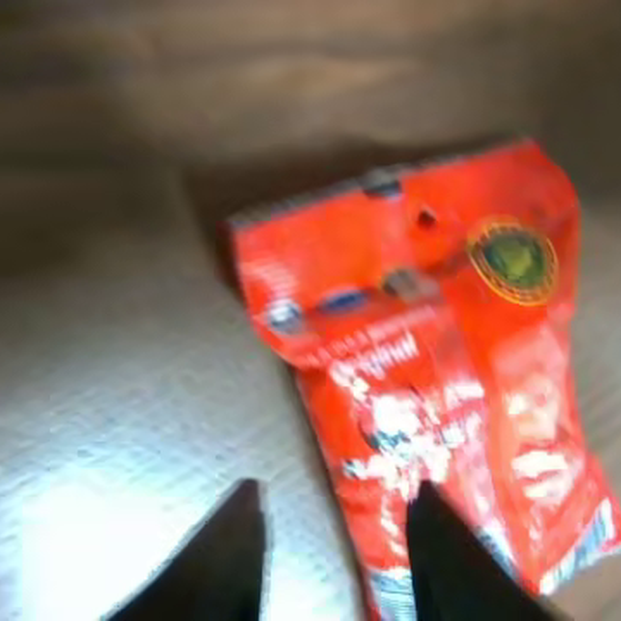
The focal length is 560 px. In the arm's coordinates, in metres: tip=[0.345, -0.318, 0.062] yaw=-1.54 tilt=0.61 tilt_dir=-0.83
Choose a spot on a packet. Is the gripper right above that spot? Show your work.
Packet: pixel (464, 380)
Spot straight below the gripper: (208, 414)
Error right in the picture ≈ 0.058 m
Error up in the picture ≈ 0.011 m
Picture right, in the arm's axes = (cos(yaw), sin(yaw)) = (cos(-1.54), sin(-1.54)) = (0.031, -1.000)
Picture up, in the arm's axes = (-sin(yaw), cos(yaw)) = (1.000, 0.031)
Move = error right × picture right + error up × picture up = 0.058 × (0.031, -1.000) + 0.011 × (1.000, 0.031) = (0.013, -0.058) m
New position = tip + move = (0.345, -0.318) + (0.013, -0.058) = (0.358, -0.376) m
Distance to move = √(0.013² + (-0.058)²) = 0.059 m
Lined up (within 0.02 m)? 0.059 ≥ 0.02, so no
